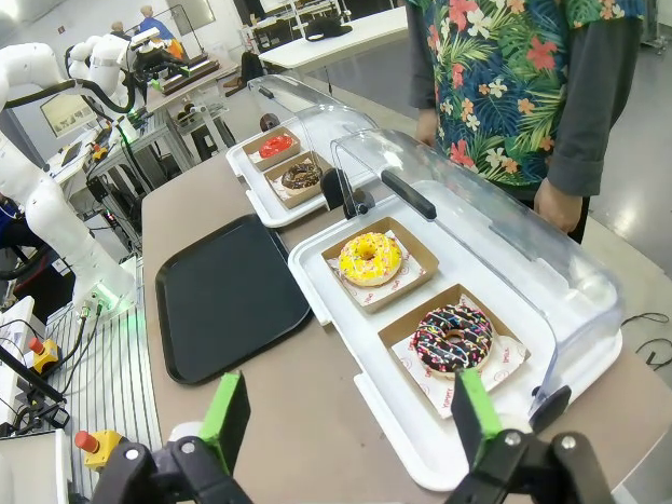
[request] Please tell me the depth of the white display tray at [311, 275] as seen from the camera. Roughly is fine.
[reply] That's 62 cm.
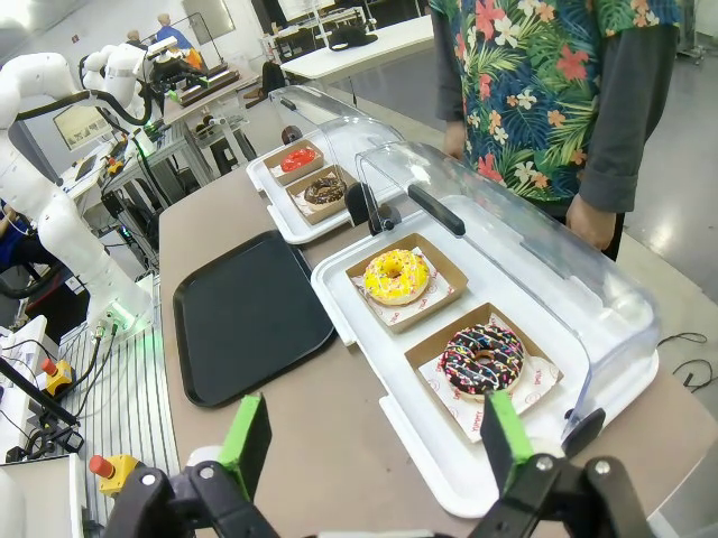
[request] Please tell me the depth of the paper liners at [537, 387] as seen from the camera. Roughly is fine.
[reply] That's 41 cm.
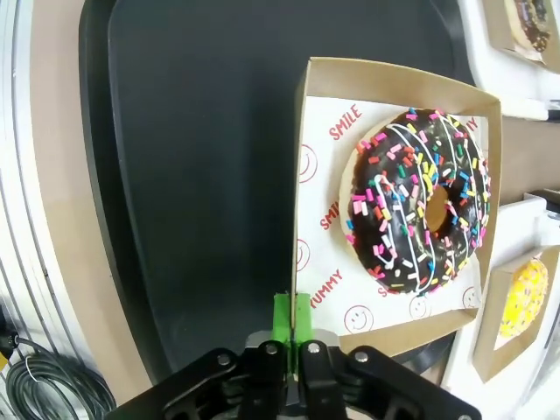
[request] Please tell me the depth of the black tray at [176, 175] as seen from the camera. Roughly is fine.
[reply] That's 17 cm.
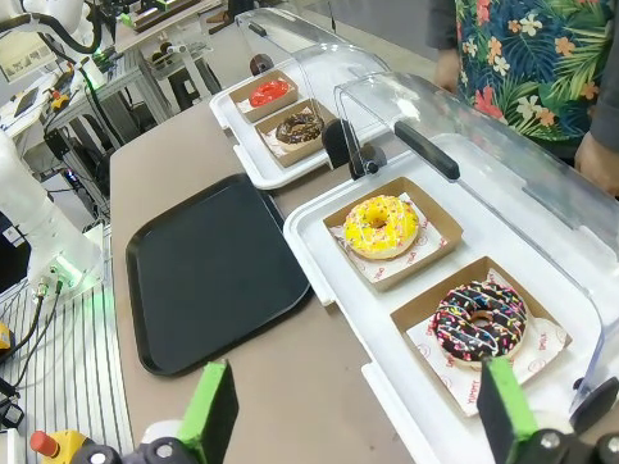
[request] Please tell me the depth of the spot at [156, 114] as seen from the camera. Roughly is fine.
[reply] That's 223 cm.
